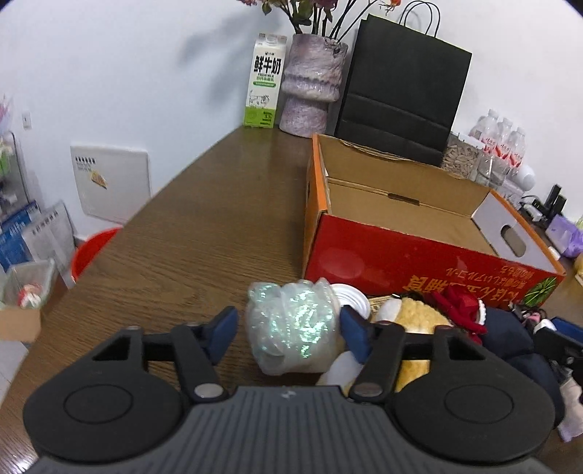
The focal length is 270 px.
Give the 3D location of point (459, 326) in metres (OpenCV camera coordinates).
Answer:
(0.128, 0.062, 0.169)

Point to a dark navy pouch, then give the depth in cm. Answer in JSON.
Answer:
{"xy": [510, 335], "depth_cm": 16.6}

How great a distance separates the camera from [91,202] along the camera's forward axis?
911 millimetres

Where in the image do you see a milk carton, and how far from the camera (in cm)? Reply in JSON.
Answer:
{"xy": [264, 80], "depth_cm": 53.4}

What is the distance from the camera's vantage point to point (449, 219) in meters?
0.397

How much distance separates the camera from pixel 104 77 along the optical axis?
2.029 feet

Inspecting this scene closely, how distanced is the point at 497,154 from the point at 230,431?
84.4cm

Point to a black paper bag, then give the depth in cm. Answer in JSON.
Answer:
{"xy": [401, 95], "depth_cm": 50.1}

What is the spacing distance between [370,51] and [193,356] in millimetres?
621

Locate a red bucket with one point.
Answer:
(95, 252)

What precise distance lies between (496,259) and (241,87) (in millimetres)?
694

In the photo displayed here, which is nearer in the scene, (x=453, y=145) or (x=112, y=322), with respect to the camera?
(x=112, y=322)

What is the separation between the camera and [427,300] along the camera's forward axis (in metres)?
0.208

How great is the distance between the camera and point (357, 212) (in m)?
0.343

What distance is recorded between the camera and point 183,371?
0.067 meters

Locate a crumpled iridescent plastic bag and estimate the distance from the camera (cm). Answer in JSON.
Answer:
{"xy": [292, 321], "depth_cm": 13.6}

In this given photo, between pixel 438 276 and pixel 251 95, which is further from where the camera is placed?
pixel 251 95

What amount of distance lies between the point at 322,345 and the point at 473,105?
78.1cm

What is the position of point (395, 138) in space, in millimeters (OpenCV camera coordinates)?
(242, -241, 554)

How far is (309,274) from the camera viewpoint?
20.6cm

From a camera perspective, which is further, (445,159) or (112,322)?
(445,159)

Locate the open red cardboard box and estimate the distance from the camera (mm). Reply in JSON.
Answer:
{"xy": [401, 255], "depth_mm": 188}

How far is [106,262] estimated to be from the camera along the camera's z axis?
7.99 inches
